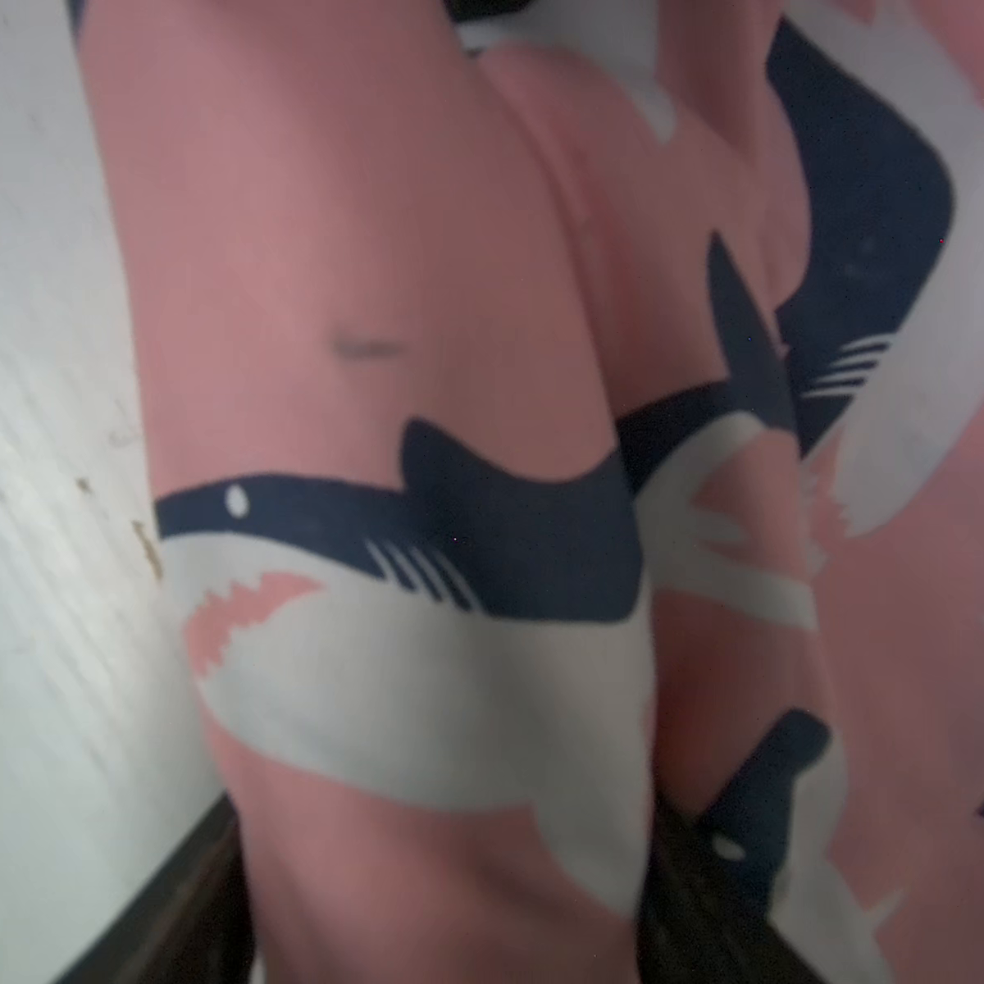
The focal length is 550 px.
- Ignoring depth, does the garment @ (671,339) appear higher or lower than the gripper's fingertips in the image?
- higher
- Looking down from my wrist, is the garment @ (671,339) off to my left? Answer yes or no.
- no
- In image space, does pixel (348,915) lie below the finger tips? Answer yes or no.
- yes
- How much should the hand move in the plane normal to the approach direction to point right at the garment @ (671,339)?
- right: 3.4 cm, up: 7.1 cm
